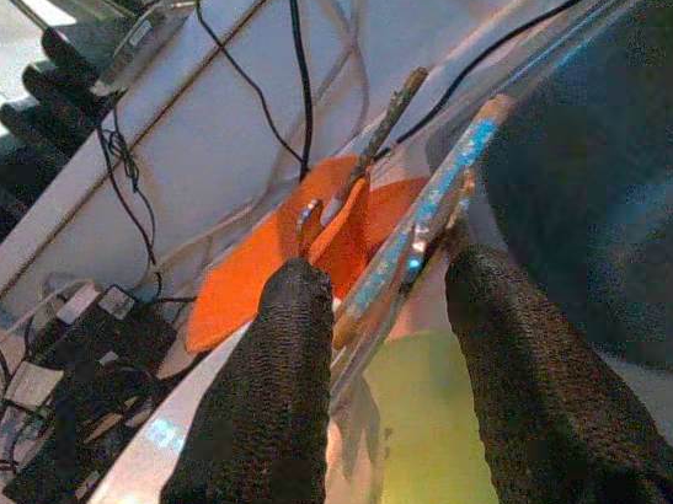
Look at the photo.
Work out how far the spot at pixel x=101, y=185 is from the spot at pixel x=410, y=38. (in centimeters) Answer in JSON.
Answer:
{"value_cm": 38.5}
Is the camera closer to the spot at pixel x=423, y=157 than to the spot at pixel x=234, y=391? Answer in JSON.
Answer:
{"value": false}
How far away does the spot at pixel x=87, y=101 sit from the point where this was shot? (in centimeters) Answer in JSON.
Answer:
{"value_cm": 59.1}
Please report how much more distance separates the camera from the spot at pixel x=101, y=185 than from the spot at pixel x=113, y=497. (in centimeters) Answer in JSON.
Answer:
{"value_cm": 35.9}
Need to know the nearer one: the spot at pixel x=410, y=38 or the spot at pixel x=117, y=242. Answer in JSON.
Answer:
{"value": "spot at pixel x=410, y=38"}
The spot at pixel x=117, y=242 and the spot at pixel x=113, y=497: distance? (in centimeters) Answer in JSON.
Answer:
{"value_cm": 45.8}
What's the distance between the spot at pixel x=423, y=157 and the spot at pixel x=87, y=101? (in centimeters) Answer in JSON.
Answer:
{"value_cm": 41.4}
